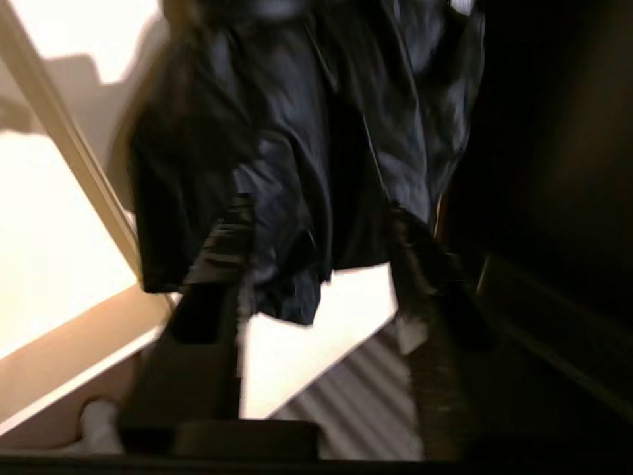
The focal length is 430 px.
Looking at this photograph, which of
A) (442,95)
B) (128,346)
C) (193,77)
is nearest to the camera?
(193,77)

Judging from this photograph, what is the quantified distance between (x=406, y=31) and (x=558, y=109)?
0.263 m

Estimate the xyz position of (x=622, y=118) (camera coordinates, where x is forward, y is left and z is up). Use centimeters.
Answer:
(35.0, -23.7, 9.3)

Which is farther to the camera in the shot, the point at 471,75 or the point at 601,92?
the point at 601,92

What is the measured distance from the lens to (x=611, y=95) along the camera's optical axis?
34.8 centimetres

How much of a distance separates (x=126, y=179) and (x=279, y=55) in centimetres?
10.3

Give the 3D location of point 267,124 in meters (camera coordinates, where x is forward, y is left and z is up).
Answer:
(0.157, 0.018, 0.042)

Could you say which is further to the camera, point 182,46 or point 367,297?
point 367,297

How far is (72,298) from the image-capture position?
1.231ft

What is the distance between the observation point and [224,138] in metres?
0.160

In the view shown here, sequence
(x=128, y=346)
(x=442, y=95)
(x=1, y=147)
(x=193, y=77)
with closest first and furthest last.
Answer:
(x=193, y=77) → (x=442, y=95) → (x=1, y=147) → (x=128, y=346)

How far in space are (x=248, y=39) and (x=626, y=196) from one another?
365 millimetres

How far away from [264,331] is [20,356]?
224 mm

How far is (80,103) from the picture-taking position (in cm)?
17.7

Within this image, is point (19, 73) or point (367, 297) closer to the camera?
point (19, 73)

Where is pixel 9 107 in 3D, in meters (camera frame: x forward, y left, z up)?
(0.270, 0.206, 0.087)

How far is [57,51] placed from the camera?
161 millimetres

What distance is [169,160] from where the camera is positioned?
171 millimetres

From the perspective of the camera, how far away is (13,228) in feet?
1.023

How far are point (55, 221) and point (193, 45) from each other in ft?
0.804

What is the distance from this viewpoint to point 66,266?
356 mm

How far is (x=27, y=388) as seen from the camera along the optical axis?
34.2cm

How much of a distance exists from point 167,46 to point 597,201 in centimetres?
38.7
